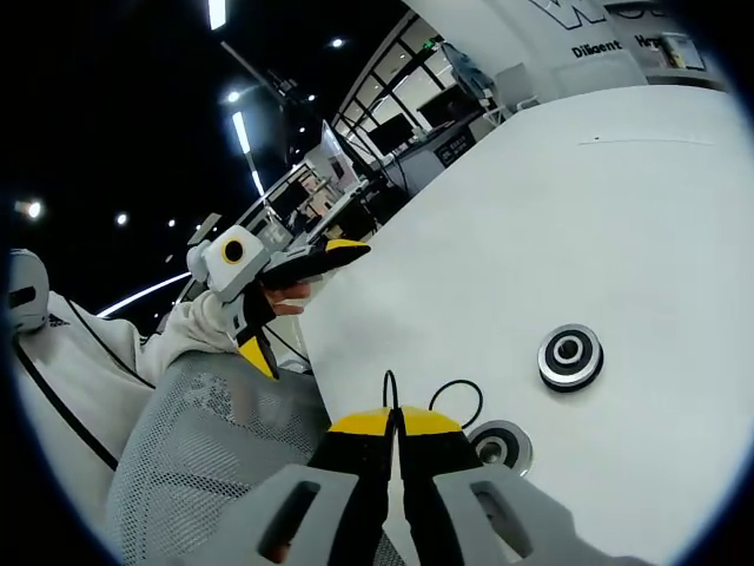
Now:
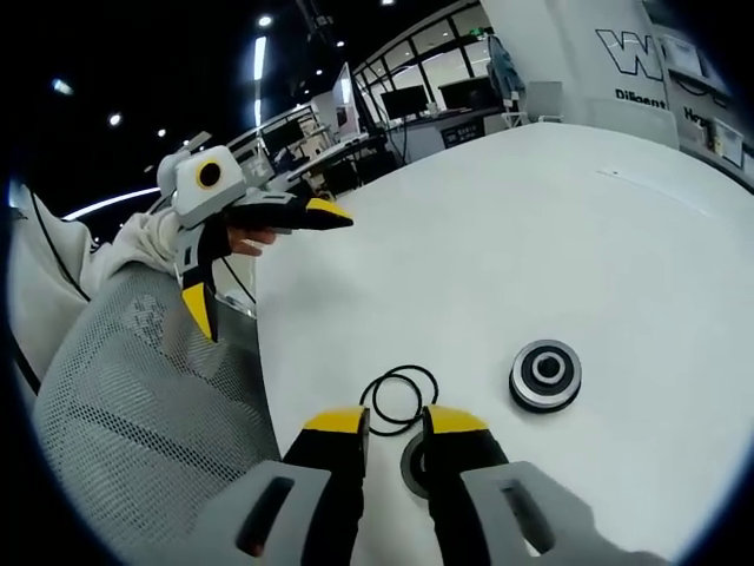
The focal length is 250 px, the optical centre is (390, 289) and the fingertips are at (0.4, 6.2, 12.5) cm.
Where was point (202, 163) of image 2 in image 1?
[223, 244]
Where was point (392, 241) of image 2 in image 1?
[418, 272]
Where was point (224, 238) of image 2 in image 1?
[265, 303]
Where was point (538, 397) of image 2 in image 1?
[564, 377]
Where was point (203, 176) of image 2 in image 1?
[228, 254]
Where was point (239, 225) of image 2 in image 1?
[275, 287]
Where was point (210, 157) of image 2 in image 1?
[228, 237]
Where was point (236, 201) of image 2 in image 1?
[264, 267]
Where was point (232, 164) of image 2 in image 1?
[250, 238]
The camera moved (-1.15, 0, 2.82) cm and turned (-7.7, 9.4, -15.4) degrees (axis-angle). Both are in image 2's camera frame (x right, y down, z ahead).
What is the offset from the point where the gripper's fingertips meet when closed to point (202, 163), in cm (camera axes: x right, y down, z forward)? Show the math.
Same point in image 1: (223, 244)
Lens distortion: too large to triangulate
Depth ≈ 15.3 cm
Right of the camera ≈ -16.8 cm
Down from the camera ≈ -11.2 cm
From the fingertips = (right, down, depth) − fingertips = (-16.8, -11.2, 15.3) − (0.4, 6.2, 12.5) = (-17.2, -17.4, 2.8) cm
Is that point where the fingertips would close? no
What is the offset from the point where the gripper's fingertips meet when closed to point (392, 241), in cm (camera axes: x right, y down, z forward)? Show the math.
Same point in image 1: (418, 272)
Lens distortion: small
With the camera's turn undone = (418, 272) rotated by (7.7, -9.4, 15.4) degrees = (386, 241)
Parallax in x = 386 − 392 = -6 px, too small to triangulate
Depth ≈ 30.9 cm
Right of the camera ≈ 0.3 cm
Down from the camera ≈ -6.1 cm
From the fingertips = (right, down, depth) − fingertips = (0.3, -6.1, 30.9) − (0.4, 6.2, 12.5) = (-0.1, -12.3, 18.4) cm
Is that point where the fingertips would close? no
